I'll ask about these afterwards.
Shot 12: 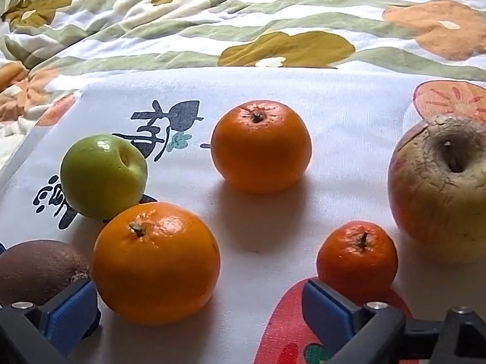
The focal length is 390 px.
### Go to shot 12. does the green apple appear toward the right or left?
Left.

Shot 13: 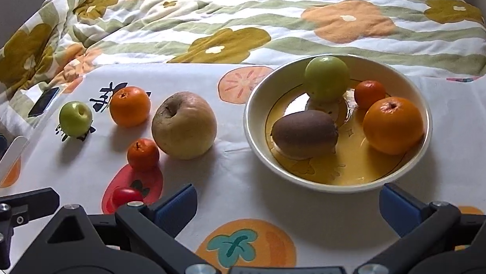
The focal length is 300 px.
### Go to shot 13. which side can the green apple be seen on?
Left.

